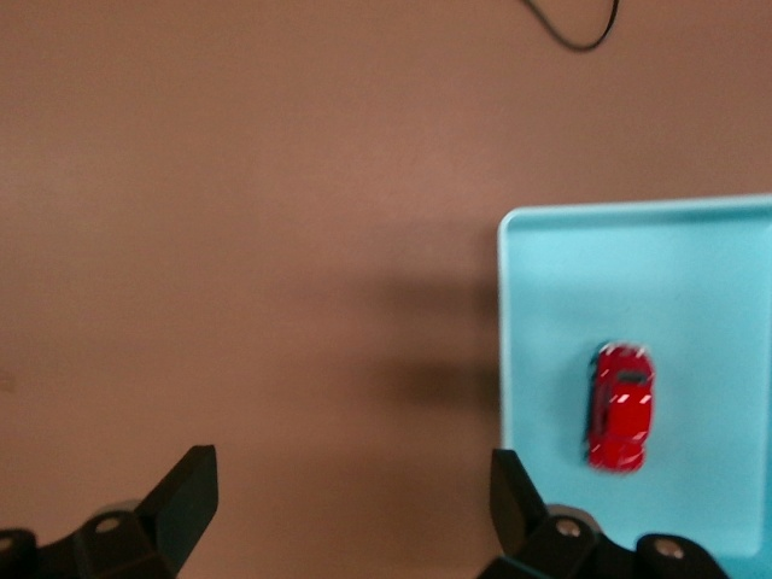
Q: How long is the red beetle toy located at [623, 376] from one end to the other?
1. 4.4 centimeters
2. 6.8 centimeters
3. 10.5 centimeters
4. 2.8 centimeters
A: 3. 10.5 centimeters
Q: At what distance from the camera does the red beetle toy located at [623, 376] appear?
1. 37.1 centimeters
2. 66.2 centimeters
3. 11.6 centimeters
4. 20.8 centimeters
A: 1. 37.1 centimeters
